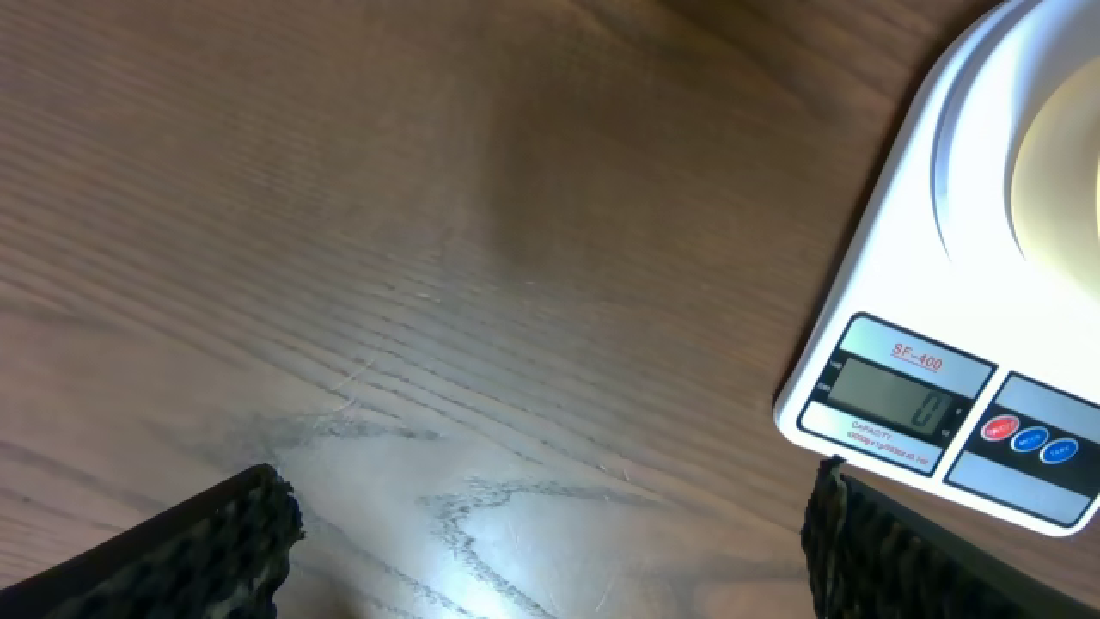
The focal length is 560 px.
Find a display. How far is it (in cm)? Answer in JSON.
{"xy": [872, 389], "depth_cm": 22.9}
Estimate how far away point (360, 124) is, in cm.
22.4
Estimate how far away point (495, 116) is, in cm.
22.7
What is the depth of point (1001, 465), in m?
0.238
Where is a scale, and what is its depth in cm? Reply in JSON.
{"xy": [941, 389], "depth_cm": 23.0}
